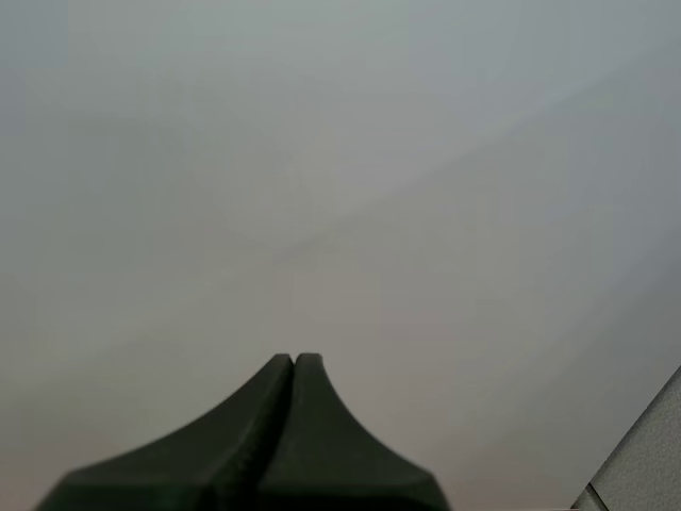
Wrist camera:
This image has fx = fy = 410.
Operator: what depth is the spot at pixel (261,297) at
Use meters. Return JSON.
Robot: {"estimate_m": 0.305}
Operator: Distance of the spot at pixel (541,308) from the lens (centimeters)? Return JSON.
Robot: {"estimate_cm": 34.1}
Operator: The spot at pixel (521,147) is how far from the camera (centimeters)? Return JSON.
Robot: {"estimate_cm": 26.9}
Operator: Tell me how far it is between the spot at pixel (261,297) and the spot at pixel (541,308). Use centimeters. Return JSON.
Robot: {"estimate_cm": 22.8}
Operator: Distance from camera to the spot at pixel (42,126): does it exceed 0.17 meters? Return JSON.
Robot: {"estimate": true}
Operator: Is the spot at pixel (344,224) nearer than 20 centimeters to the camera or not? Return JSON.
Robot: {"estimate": false}
